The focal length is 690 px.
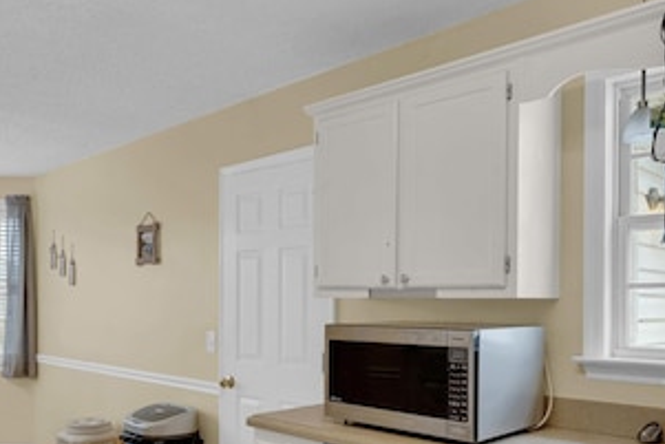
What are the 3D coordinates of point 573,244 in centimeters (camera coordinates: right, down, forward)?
(84, 9, 246)

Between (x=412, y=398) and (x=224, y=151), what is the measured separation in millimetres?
2100

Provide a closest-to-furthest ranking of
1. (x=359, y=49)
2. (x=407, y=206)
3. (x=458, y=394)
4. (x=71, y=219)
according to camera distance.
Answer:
(x=458, y=394) → (x=407, y=206) → (x=359, y=49) → (x=71, y=219)

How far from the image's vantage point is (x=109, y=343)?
15.5 feet

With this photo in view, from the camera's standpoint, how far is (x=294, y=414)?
8.64 ft

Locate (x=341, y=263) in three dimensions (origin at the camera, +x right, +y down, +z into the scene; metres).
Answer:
(0.03, 0.18, 2.76)

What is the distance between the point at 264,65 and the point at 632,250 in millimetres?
1798

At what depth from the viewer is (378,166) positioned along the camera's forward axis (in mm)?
2676

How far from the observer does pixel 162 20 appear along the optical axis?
9.18ft

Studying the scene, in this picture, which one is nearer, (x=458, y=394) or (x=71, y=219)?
(x=458, y=394)

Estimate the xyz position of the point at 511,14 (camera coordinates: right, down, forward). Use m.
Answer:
(0.66, -0.76, 2.73)

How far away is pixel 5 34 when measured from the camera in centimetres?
289

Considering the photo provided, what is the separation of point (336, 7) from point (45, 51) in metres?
1.34

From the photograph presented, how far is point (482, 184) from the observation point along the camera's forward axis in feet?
7.87

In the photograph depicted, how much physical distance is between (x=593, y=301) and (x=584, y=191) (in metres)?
0.38

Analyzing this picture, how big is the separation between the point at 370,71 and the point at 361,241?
0.89m

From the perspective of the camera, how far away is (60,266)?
17.7 ft

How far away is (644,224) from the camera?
2.40 m

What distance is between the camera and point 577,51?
6.82 feet

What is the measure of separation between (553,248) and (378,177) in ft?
2.25

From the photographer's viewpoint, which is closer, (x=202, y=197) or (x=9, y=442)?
(x=202, y=197)

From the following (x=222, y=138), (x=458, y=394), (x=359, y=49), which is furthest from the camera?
(x=222, y=138)

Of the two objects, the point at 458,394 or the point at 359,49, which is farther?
the point at 359,49
